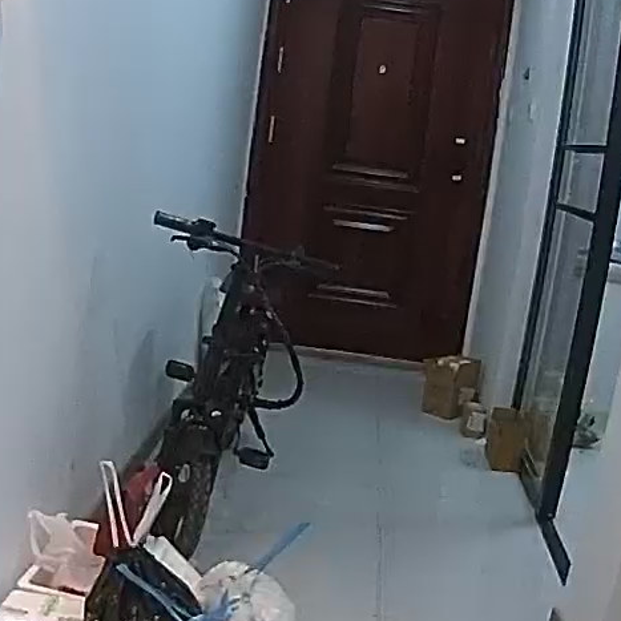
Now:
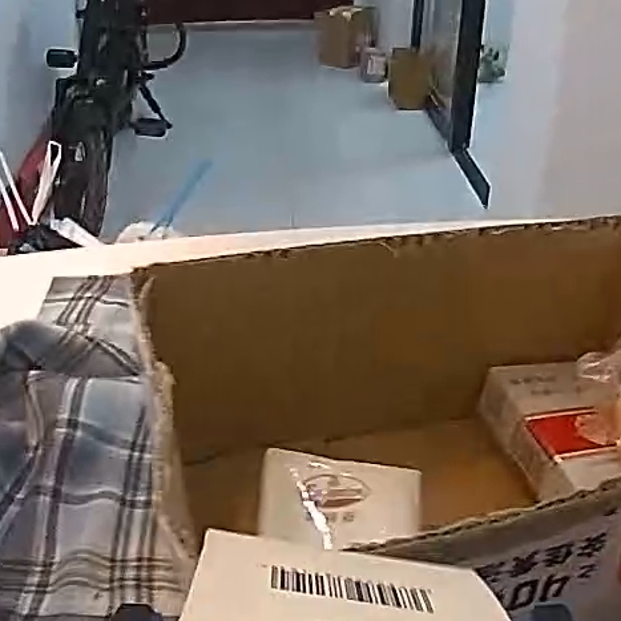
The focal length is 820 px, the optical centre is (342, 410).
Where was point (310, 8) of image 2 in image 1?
[421, 353]
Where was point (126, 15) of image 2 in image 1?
[248, 342]
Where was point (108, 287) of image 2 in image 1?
out of view
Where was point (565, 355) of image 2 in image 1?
out of view
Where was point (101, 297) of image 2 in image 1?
out of view
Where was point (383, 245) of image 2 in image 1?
out of view
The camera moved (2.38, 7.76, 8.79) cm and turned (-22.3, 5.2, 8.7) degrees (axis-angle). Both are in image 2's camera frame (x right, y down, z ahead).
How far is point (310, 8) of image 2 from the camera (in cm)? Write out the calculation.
Match in image 1: (421, 353)
Lens distortion: too large to triangulate
Estimated depth: about 369.5 cm
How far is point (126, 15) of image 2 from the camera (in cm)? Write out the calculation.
Match in image 1: (248, 342)
Lens distortion: too large to triangulate
Estimated depth: about 208.7 cm
